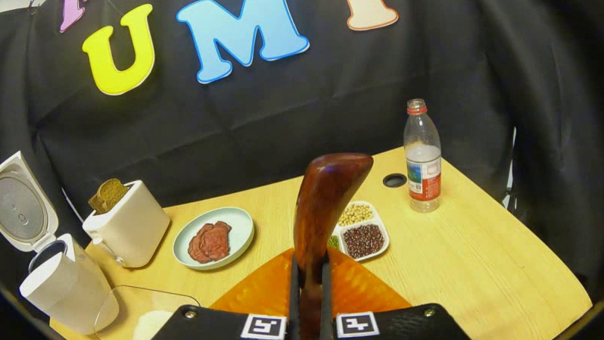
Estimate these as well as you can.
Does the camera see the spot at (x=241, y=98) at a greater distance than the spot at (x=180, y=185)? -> No
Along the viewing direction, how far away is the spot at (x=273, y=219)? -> Roughly 52.5cm
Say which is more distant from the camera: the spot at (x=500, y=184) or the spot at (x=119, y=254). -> The spot at (x=500, y=184)
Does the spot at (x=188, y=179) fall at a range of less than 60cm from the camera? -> No
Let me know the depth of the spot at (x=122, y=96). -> Roughly 65.2cm
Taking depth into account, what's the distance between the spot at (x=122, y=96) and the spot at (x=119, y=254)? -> Roughly 60.3cm
